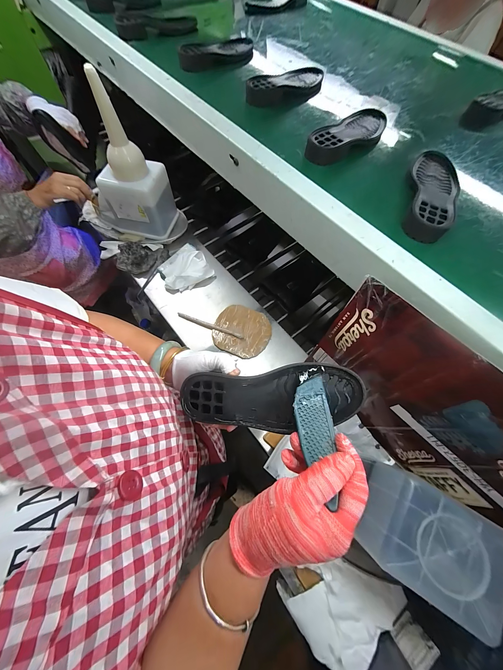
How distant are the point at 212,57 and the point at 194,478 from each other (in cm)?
88.2

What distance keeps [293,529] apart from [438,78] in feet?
3.45

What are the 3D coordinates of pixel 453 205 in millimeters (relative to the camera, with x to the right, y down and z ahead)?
(317, -204, 354)

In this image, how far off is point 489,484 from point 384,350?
0.25 m

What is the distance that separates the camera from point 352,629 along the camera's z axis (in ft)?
1.25

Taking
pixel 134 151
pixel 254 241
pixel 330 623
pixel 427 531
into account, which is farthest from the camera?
pixel 254 241

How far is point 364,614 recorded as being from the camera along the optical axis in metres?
0.39

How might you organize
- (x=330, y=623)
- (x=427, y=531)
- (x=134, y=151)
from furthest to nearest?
(x=134, y=151) > (x=330, y=623) > (x=427, y=531)

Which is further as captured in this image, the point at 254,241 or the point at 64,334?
the point at 254,241

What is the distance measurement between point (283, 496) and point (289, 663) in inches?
39.67

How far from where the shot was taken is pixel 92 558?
0.543ft

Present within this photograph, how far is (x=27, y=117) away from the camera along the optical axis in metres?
0.74

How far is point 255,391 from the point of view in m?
0.27

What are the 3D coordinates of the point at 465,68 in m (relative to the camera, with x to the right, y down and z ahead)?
(0.555, -0.693, 0.584)

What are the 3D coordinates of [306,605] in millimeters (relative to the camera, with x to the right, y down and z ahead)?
(97, 476, 392)

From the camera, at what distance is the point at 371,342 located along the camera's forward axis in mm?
363

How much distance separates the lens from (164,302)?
0.65 metres

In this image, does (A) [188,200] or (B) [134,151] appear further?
(A) [188,200]

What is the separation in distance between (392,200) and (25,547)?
572 millimetres

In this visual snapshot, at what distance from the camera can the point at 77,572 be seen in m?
0.16

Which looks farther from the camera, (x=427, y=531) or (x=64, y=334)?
(x=427, y=531)

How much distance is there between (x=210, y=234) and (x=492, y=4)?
4.840ft

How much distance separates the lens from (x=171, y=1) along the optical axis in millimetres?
979
